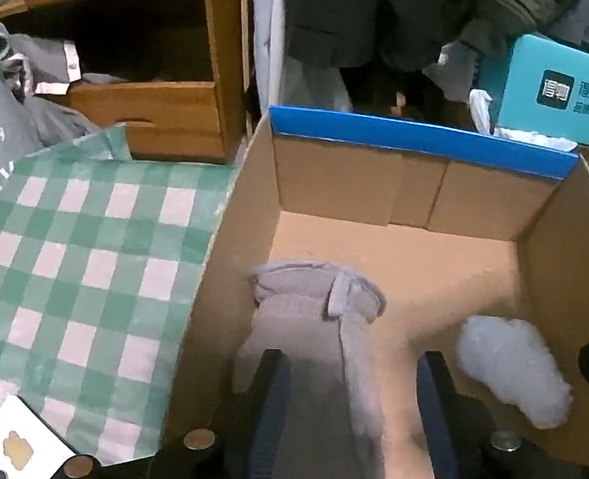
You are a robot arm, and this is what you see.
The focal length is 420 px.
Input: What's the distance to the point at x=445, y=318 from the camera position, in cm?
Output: roughly 29.3 centimetres
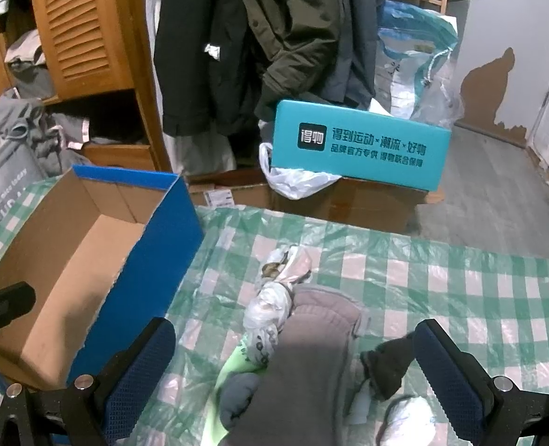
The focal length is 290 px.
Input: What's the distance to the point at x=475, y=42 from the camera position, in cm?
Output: roughly 99.5 centimetres
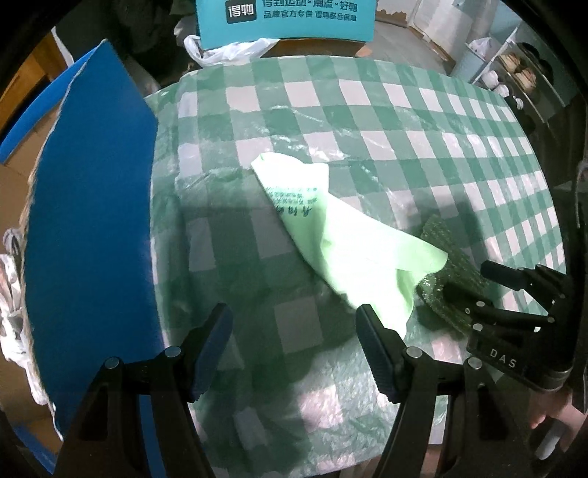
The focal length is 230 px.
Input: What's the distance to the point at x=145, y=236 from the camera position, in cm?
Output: roughly 14.1 centimetres
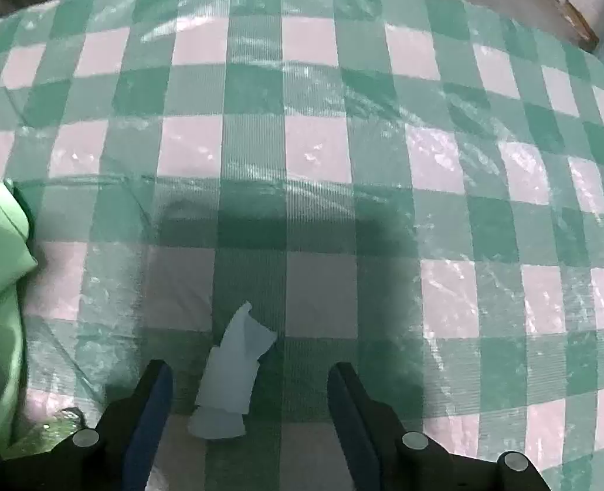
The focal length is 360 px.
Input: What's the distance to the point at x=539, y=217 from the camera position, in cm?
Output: roughly 16.8 centimetres
